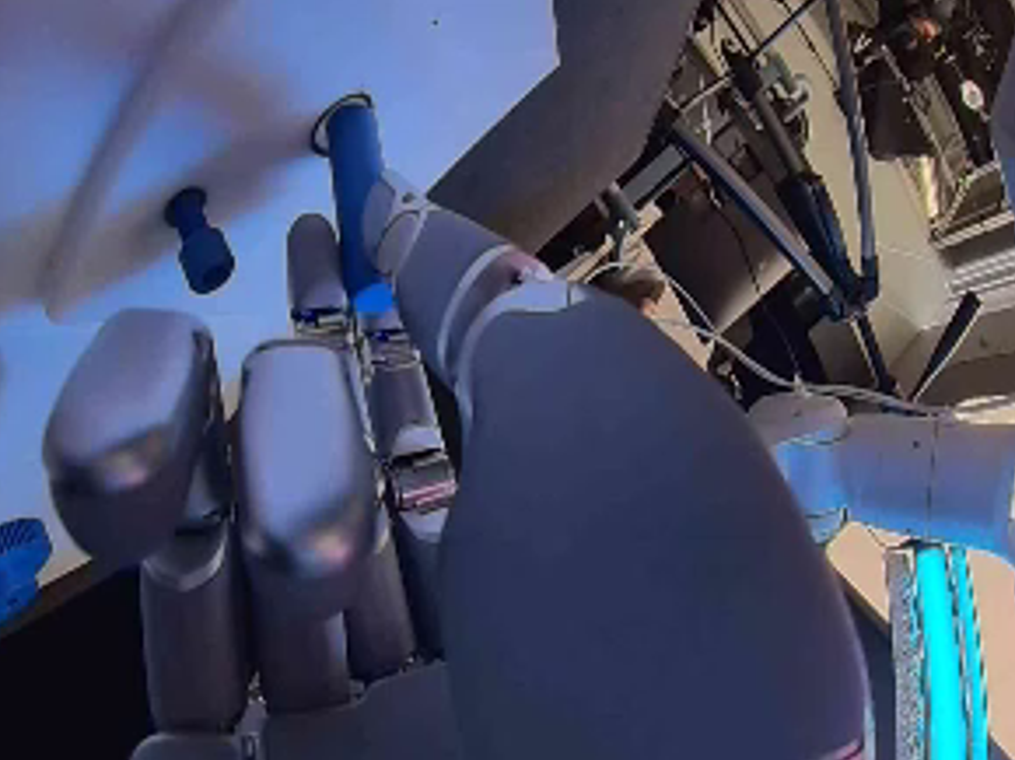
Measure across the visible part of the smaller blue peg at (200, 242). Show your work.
True span ≈ 2.4 cm
Endpoints: (183, 189), (216, 289)
Span in the image = √((216 - 183)² + (289 - 189)²) = 105 px
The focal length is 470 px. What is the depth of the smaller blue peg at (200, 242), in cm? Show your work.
Depth = focal length × true span / span in the image = 470 × 2.4 / 105 = 10.7 cm
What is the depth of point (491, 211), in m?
0.35
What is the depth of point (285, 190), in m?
0.14
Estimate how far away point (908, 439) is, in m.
0.33
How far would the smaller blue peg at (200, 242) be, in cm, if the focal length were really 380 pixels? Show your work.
Depth = focal length × true span / span in the image = 380 × 2.4 / 105 = 8.7 cm
